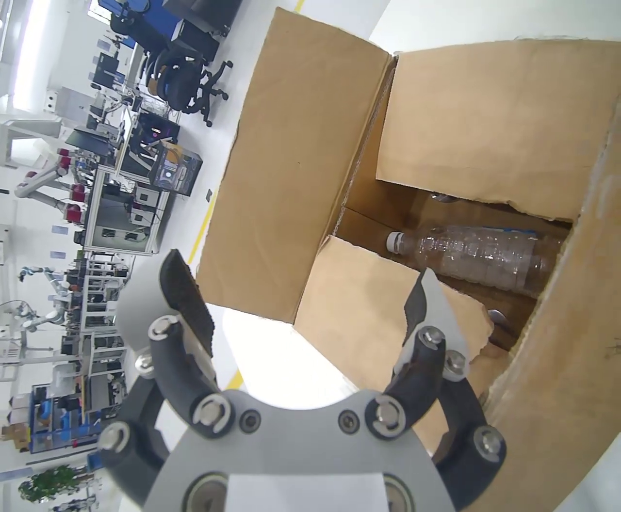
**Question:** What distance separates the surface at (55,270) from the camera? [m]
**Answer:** 4.469 metres

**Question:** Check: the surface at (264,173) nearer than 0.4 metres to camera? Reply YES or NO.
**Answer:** YES

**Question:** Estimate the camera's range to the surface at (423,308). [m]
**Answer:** 0.097 metres

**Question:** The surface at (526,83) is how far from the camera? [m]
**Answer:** 0.146 metres

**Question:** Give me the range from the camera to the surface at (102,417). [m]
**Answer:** 3.937 metres

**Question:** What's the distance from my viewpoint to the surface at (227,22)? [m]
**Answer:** 2.626 metres

